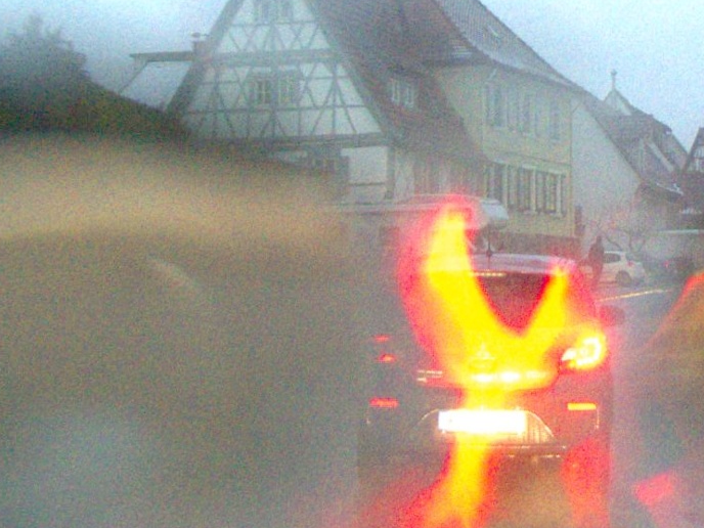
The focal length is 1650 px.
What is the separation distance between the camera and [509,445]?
376 inches

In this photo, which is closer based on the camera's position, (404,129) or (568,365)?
(568,365)

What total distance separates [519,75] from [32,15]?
39.7 meters

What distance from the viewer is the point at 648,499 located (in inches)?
379

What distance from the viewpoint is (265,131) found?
52410 millimetres

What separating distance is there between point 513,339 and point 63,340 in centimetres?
862

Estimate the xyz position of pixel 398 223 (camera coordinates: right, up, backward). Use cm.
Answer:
(125, 105, -4469)

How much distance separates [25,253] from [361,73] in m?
36.1

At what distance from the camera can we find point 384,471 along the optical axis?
380 inches

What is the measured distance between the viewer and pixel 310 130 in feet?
170

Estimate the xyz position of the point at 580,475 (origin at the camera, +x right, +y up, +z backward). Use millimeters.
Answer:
(1317, -1164, -9486)

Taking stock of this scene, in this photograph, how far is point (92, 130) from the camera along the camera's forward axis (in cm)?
1825

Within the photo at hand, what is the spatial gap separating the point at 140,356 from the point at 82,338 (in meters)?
1.76

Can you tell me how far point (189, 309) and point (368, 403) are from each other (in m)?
12.2

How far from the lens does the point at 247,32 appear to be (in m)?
52.7

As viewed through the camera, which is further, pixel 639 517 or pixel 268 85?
pixel 268 85

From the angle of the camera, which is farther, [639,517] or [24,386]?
[24,386]

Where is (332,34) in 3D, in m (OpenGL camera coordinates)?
(-0.62, 6.80, -51.72)

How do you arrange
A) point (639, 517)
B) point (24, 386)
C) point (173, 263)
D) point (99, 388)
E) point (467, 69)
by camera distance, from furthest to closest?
point (467, 69)
point (173, 263)
point (99, 388)
point (24, 386)
point (639, 517)

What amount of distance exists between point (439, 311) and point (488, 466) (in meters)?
0.90

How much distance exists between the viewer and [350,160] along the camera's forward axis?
168ft

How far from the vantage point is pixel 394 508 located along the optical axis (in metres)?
9.55

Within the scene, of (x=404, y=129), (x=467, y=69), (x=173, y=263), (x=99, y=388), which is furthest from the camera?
(x=467, y=69)
